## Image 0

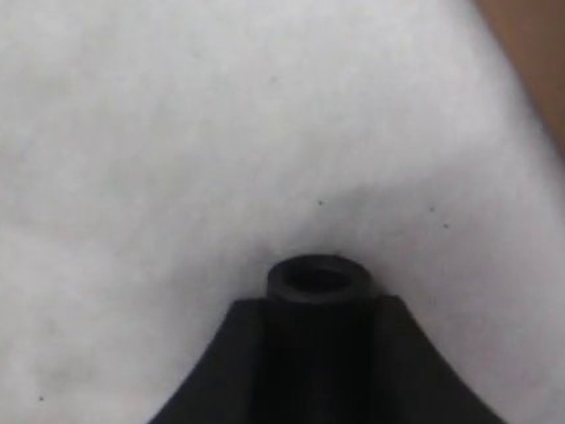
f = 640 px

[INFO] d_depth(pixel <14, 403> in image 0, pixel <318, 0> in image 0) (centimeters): 2.4
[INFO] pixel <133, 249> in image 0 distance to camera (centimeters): 11.9
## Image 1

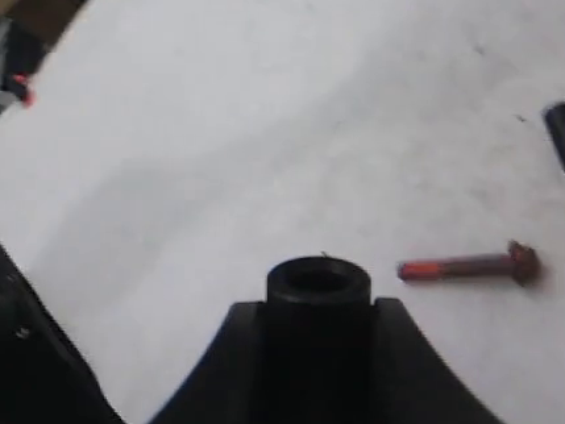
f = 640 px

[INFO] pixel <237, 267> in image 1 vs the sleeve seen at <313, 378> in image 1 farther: pixel <237, 267> in image 1
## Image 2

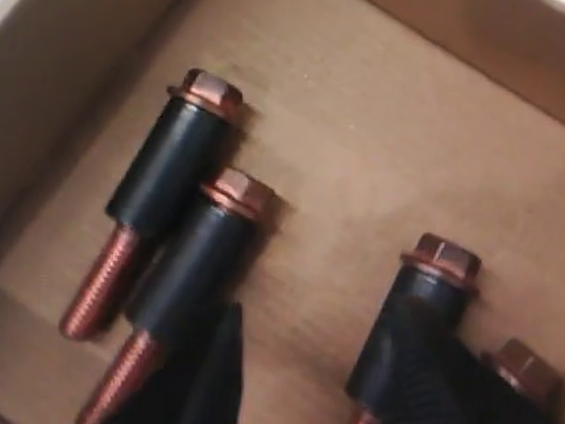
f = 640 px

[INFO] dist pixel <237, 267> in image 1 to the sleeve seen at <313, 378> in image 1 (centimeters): 30.3
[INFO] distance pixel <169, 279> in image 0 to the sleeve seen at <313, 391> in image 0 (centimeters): 3.4
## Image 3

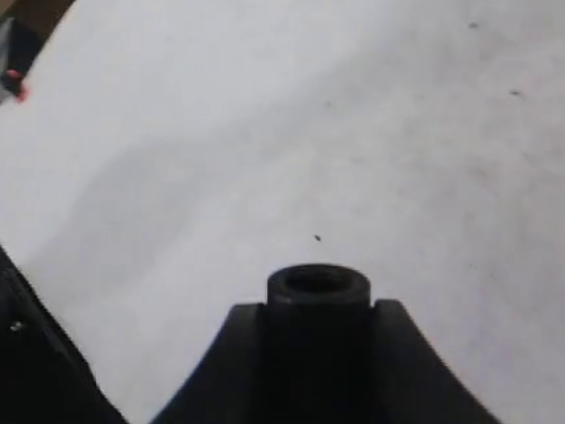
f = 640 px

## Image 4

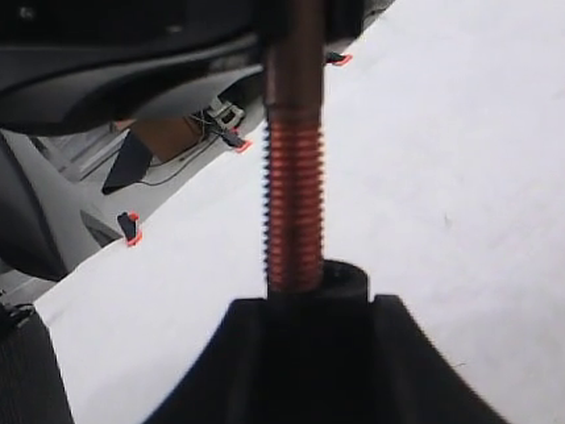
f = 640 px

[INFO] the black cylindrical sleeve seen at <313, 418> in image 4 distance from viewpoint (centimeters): 10.9
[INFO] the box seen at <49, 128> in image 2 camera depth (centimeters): 16.8
